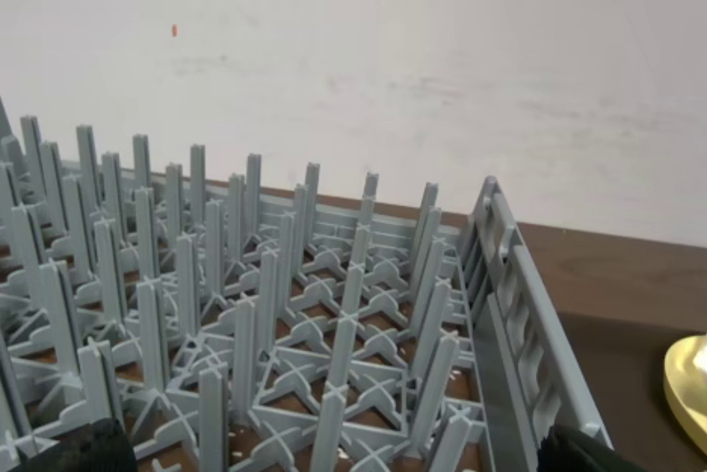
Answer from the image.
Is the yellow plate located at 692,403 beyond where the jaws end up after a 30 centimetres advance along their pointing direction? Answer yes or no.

no

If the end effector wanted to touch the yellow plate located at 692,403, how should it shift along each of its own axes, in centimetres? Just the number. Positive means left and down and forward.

-25.1, 16.0, 19.7

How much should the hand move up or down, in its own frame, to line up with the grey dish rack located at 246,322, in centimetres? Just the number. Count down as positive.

6.5

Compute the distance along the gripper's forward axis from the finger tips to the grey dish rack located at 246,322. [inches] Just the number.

5.9

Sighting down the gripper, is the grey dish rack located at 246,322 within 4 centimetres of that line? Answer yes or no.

no

